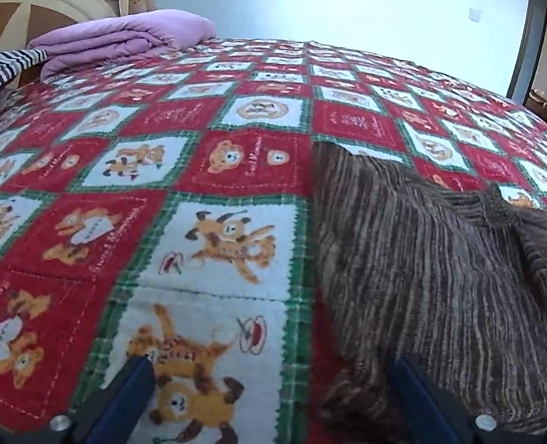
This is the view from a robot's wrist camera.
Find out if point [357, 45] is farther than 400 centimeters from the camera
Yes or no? No.
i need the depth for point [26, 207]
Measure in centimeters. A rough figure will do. About 18 centimeters.
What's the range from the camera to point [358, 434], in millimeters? About 86 millimeters.
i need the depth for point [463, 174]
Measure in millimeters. About 270 millimeters.
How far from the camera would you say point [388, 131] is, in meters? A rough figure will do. About 0.31 meters.
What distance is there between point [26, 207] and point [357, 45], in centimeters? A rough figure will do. About 194 centimeters.
